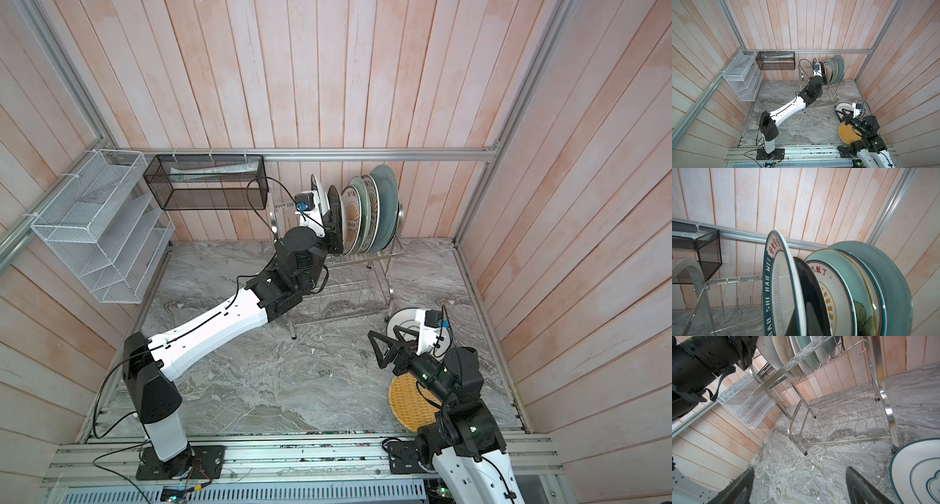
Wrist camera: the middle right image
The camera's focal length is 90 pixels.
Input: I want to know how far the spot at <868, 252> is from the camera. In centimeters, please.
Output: 18.2 centimeters
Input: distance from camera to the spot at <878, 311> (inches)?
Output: 4.9 inches
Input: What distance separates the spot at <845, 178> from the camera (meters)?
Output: 0.411 meters
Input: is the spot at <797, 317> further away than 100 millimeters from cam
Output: No
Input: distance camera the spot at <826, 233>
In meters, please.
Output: 0.499 meters
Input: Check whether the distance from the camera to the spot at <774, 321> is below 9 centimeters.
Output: No
